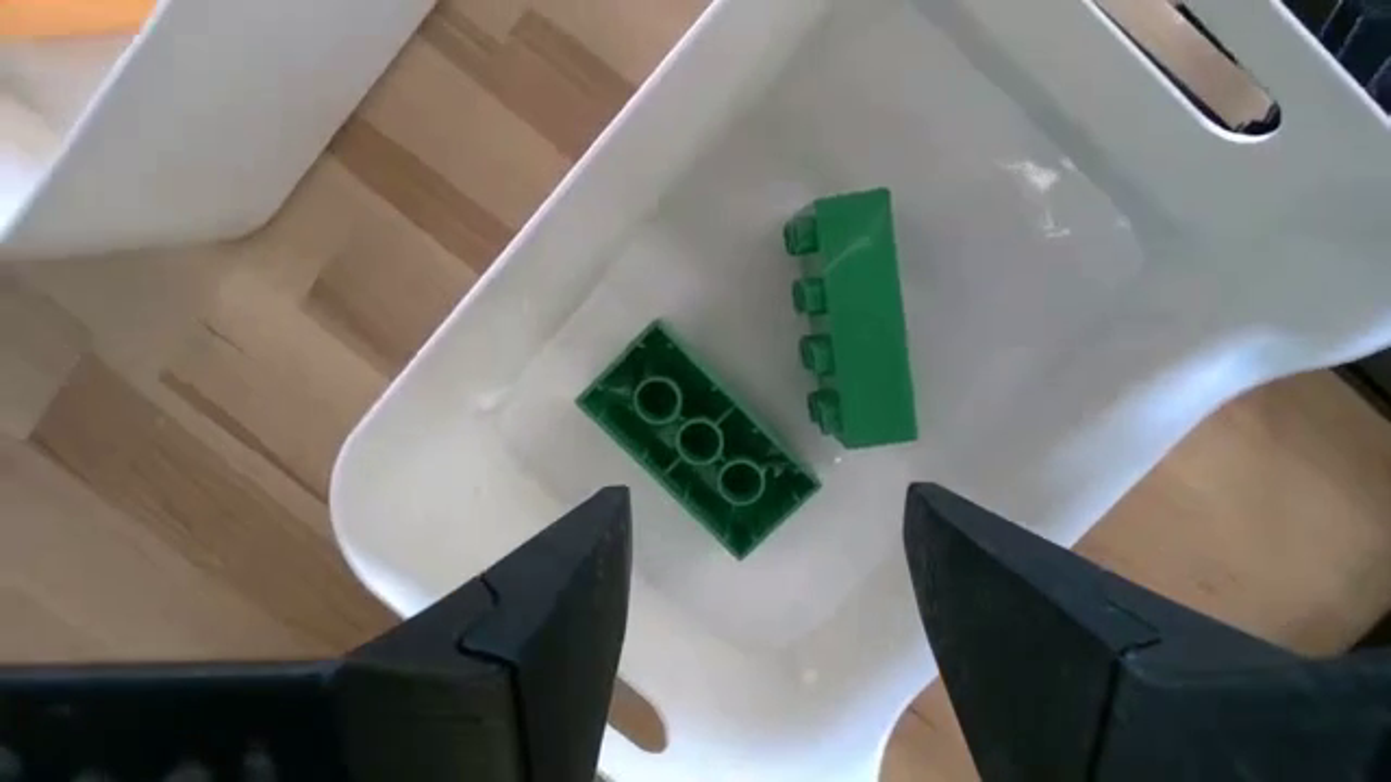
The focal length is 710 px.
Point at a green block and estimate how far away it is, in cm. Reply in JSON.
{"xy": [659, 402], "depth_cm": 20.0}
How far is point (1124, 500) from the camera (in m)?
0.225
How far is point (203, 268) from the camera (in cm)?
21.8
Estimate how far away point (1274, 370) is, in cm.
15.4
